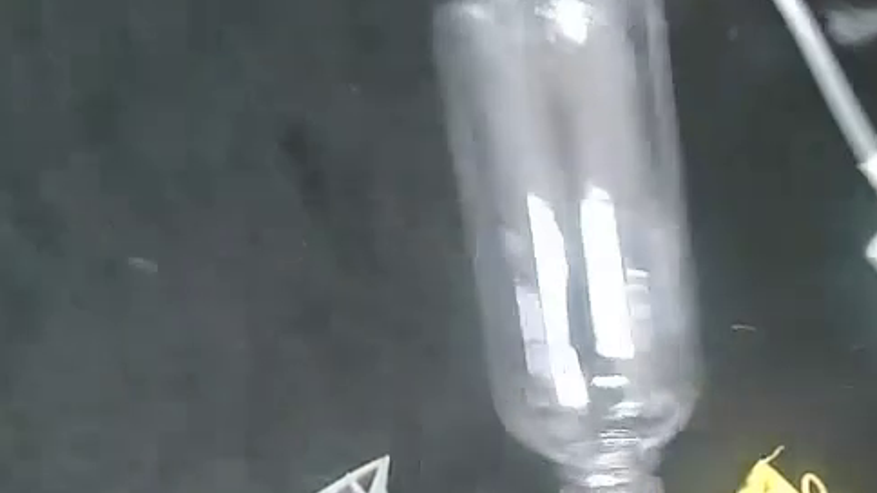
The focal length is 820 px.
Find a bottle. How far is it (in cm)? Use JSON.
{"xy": [551, 57], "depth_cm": 18.5}
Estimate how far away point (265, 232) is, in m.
0.209
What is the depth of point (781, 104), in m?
0.184
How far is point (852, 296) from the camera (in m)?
0.192
